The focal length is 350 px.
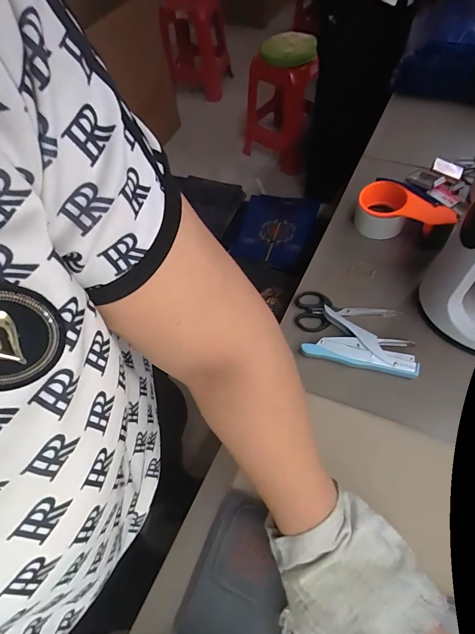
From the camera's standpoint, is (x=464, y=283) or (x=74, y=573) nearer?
(x=74, y=573)

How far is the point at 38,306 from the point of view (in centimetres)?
12.0

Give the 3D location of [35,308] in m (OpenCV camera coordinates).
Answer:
(-0.069, -0.003, 0.120)

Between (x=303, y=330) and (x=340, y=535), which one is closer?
(x=340, y=535)

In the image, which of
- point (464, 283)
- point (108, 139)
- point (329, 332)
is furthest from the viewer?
point (329, 332)

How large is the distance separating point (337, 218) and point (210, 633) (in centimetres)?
61.5

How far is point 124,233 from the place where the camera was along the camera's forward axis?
15.1 centimetres

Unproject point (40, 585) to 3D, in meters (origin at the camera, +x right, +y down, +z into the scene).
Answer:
(-0.084, 0.114, 0.151)

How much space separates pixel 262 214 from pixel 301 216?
0.200 metres

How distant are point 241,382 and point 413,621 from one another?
0.899 feet

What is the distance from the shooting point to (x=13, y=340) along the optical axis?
12.0cm

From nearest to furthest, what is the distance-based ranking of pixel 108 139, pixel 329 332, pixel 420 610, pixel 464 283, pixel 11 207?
pixel 11 207 < pixel 108 139 < pixel 420 610 < pixel 464 283 < pixel 329 332

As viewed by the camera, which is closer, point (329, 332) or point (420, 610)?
point (420, 610)

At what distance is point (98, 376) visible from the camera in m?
0.158

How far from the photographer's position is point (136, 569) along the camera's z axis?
679mm

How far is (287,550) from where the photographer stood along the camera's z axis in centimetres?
31.8

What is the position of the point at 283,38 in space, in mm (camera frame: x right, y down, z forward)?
(216, -1314, 1673)

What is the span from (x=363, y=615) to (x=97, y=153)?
387mm

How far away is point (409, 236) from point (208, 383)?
499 millimetres

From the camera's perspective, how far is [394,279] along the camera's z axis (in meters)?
0.571

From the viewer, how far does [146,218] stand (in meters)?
0.157

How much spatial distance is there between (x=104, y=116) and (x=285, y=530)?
0.338m

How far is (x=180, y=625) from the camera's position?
350 mm
